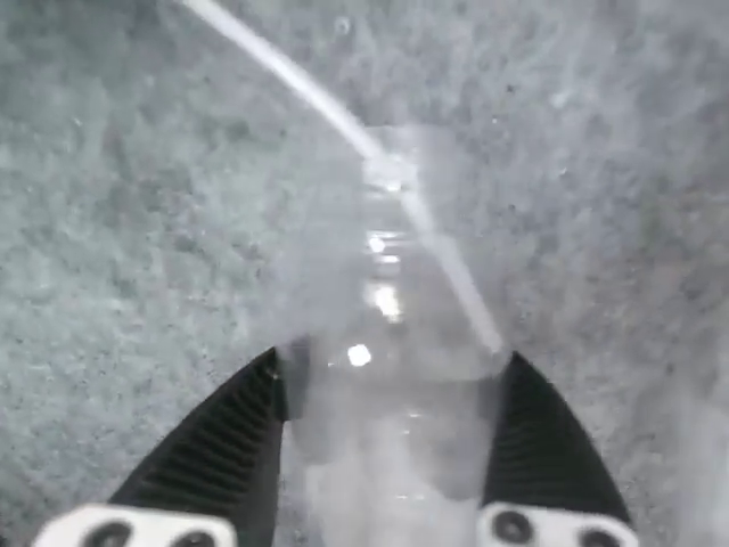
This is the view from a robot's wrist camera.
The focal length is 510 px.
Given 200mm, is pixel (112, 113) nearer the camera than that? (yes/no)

Yes.

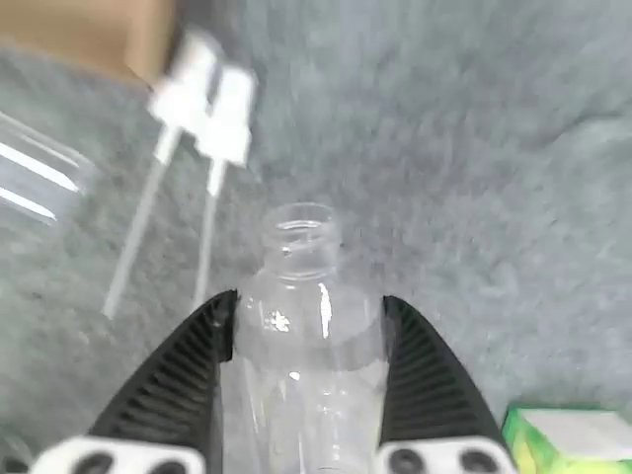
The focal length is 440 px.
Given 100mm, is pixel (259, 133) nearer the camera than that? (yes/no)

No.

